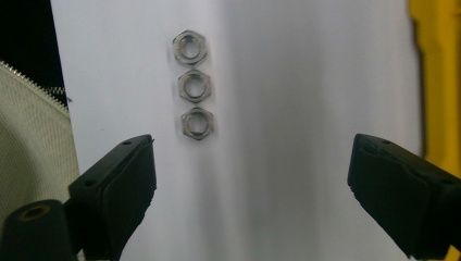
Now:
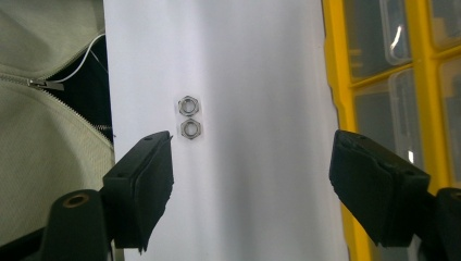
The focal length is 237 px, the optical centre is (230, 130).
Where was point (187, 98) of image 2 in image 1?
[187, 34]
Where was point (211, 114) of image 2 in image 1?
[226, 64]
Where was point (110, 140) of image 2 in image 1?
[67, 108]
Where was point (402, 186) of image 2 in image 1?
on the gripper
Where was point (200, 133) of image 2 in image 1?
[210, 93]
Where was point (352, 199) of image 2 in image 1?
on the gripper
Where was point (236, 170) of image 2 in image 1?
[267, 150]
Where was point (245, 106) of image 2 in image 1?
[279, 49]
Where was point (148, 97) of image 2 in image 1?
[122, 36]
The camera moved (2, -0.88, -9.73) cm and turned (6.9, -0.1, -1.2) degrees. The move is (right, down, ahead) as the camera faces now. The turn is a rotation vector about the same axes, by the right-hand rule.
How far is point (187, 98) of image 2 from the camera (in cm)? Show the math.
Match in image 1: (187, 34)
Lens distortion: small
With the camera's turn undone = (187, 34) rotated by (-6.9, 0.1, 1.2) degrees = (191, 65)
Shift in y = 65 - 98 = -33 px
Pixels from centre = 65 - 130 = -65 px
Depth = (focal length × move down - pixels from centre × move ahead) / shift = (237 × (-0.88) - (-65) × (-9.73)) / (-33) = (-208.56 - 632.45) / (-33) = -841.01 / (-33) = 25.5 cm
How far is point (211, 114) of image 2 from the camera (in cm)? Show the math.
Match in image 1: (226, 64)
Lens distortion: small
With the camera's turn undone = (226, 64) rotated by (-6.9, 0.1, 1.2) degrees = (228, 94)
Shift in y = 94 - 114 = -20 px
Pixels from centre = 94 - 130 = -36 px
Depth = (focal length × move down - pixels from centre × move ahead) / shift = (237 × (-0.88) - (-36) × (-9.73)) / (-20) = (-208.56 - 350.28) / (-20) = -558.84 / (-20) = 27.9 cm
